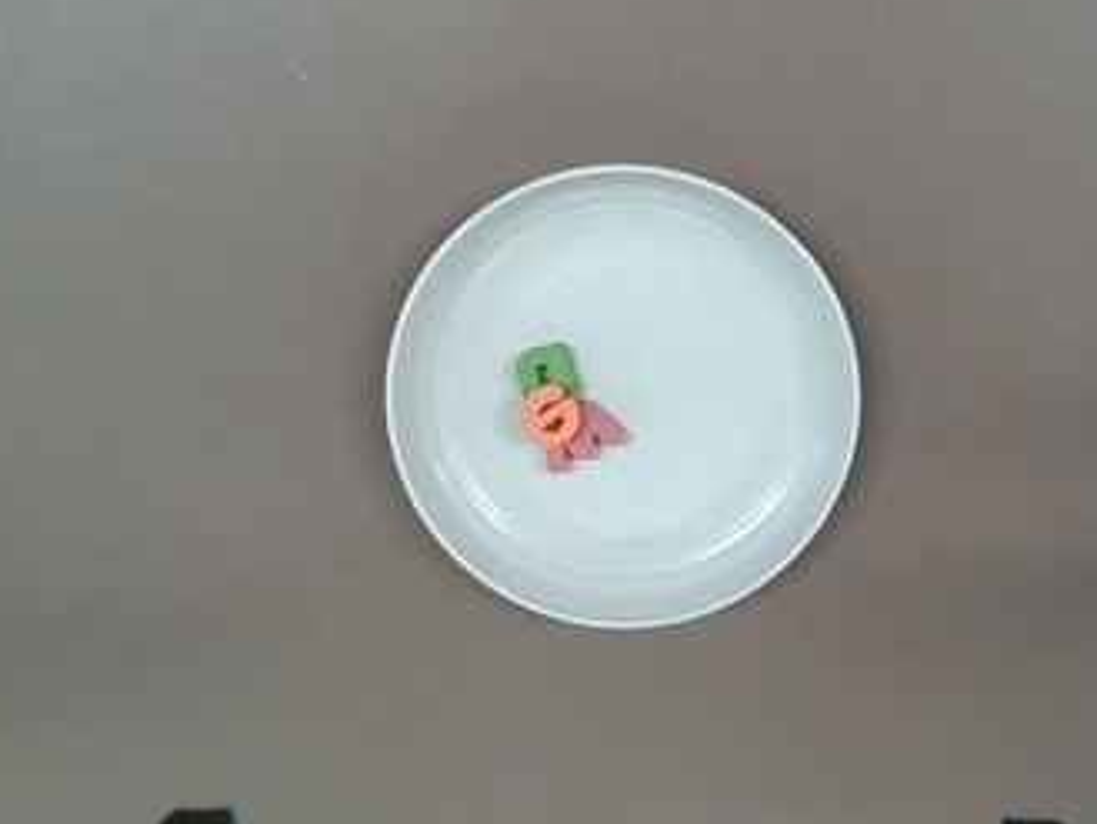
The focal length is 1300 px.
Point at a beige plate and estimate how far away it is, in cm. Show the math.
Location: (725, 325)
Endpoints: (385, 396), (861, 396)
Size in pixels = 861 - 385 = 476 px
Real size: about 20.0 cm
Distance = focal length * real size / size in pixels = 1300 * 20.0 / 476 = 54.6 cm
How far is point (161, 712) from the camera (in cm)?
59.3
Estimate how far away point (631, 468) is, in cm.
56.8
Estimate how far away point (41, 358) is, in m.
0.559
